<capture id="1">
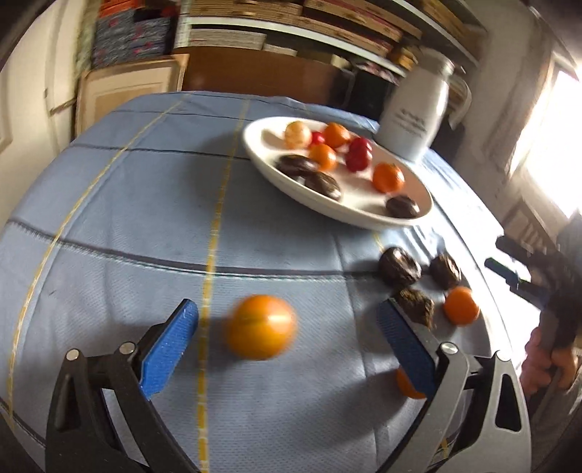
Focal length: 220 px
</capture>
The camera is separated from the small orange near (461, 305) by 15.1 cm.
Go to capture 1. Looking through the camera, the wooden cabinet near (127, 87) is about 71.0 cm away.
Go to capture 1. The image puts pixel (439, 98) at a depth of 34.9 cm.
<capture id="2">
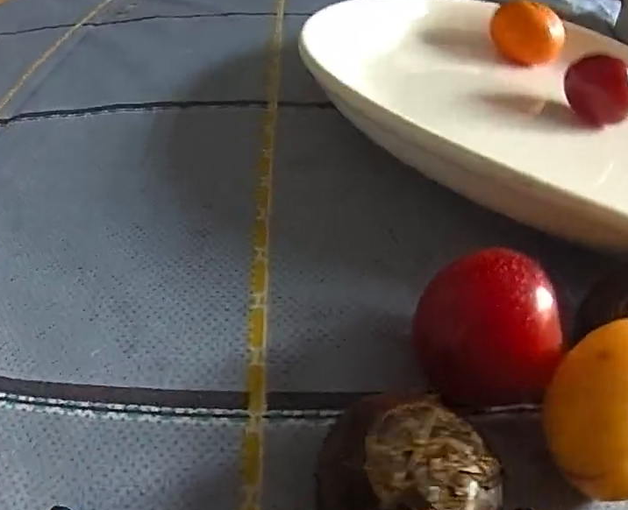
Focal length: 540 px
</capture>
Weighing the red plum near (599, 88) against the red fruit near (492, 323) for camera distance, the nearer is the red fruit.
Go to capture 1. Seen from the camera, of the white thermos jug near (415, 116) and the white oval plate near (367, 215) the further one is the white thermos jug.
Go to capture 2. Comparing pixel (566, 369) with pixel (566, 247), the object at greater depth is pixel (566, 247).
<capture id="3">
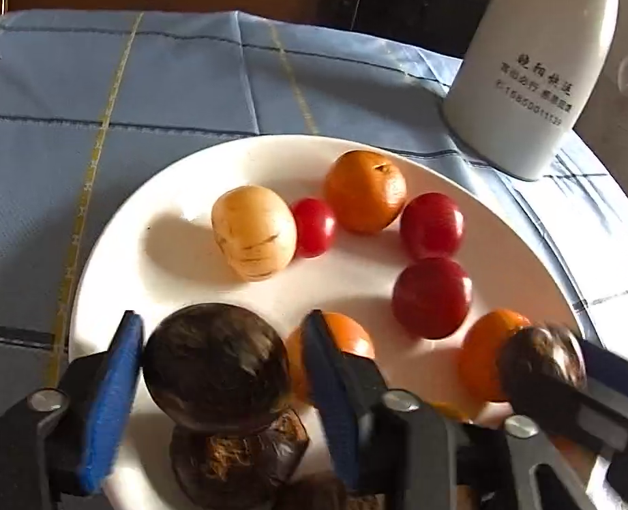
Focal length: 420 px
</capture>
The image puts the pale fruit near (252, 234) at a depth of 17.1 cm.
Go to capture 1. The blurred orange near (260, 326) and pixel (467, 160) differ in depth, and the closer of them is the blurred orange near (260, 326).
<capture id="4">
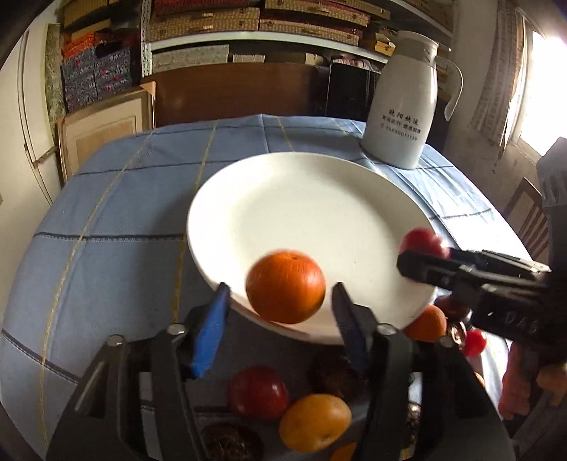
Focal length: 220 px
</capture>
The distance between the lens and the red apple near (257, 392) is 9.4 cm.
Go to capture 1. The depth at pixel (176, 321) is 8.6 cm.
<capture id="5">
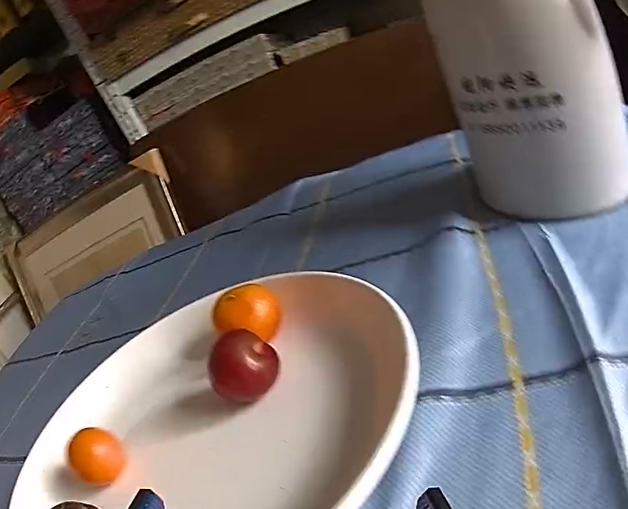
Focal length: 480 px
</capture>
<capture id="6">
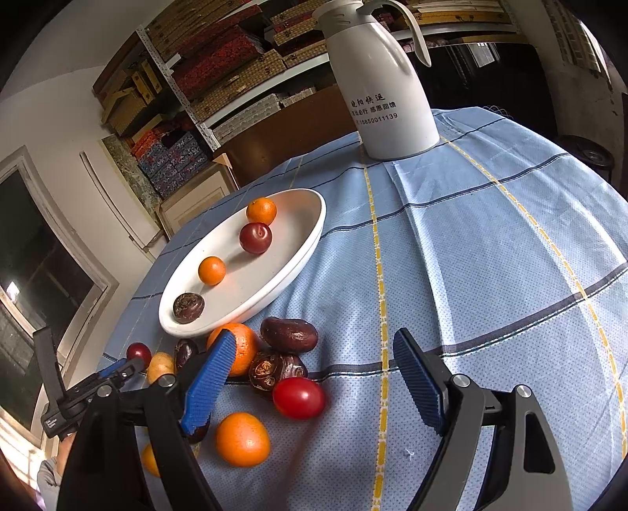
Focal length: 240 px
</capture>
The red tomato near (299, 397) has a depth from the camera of 12.7 cm.
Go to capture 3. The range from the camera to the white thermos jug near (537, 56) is 31.3 cm.
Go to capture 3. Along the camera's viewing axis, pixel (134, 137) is 24.9 cm out.
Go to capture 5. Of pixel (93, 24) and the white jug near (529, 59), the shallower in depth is the white jug near (529, 59).
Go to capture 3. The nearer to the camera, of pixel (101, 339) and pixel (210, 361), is pixel (210, 361).
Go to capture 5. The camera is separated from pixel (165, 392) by 31.4 cm.
